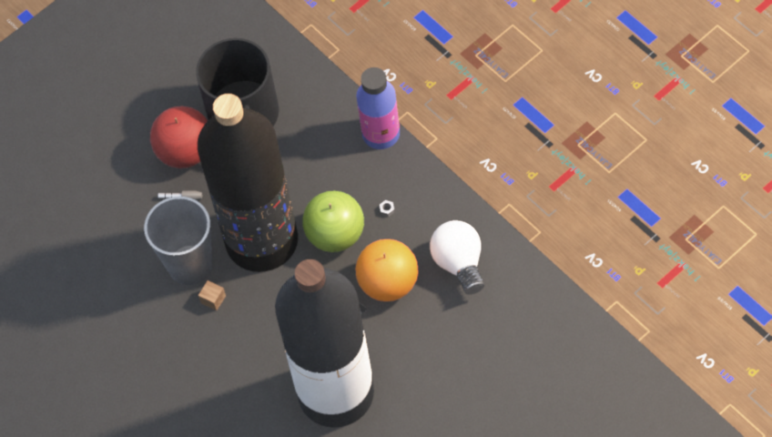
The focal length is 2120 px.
point (171, 214) z-depth: 246 centimetres
range to the plug located at (187, 194): 255 centimetres
measured distance the plug located at (187, 194) to the block located at (212, 295): 15 centimetres
the mug located at (238, 76) observed depth: 262 centimetres
